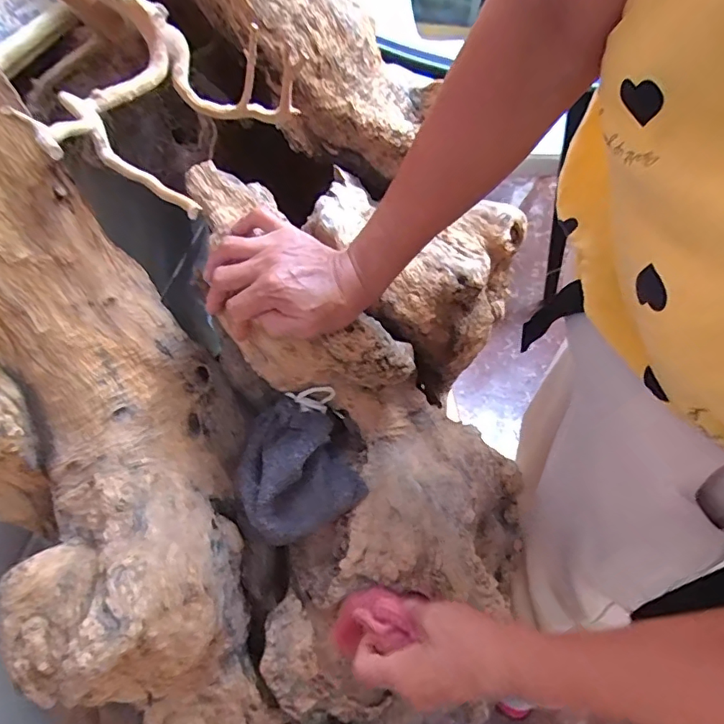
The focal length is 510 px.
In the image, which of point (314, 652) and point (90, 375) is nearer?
point (90, 375)

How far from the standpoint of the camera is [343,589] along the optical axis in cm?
47.1

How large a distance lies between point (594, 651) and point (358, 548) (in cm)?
20.8

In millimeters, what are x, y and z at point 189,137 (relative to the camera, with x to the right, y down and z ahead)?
(-187, -244, 557)

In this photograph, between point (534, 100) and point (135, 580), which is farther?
point (135, 580)

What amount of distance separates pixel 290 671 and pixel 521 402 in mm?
926

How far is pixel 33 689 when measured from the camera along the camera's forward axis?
0.449 metres

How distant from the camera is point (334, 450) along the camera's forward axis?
52.6 centimetres

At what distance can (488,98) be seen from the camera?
0.321 meters

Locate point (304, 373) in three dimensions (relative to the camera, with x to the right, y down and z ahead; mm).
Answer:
(-52, 11, 470)

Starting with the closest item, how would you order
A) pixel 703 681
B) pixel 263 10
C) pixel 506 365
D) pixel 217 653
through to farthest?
pixel 703 681, pixel 263 10, pixel 217 653, pixel 506 365

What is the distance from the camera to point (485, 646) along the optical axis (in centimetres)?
35.0

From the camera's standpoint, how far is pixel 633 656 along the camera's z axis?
0.313 meters

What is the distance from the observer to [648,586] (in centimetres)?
43.9

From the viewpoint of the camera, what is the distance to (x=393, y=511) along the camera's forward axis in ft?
1.590

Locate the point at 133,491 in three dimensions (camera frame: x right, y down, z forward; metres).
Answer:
(-0.190, 0.108, 0.431)

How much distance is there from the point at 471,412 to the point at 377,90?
90.0 centimetres

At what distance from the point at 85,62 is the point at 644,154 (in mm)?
493

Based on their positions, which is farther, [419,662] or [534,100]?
[419,662]

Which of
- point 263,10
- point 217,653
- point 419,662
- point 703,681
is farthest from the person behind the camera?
point 217,653

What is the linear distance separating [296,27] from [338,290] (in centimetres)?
22.1

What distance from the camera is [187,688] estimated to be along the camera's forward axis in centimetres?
48.0

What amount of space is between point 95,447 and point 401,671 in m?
0.296
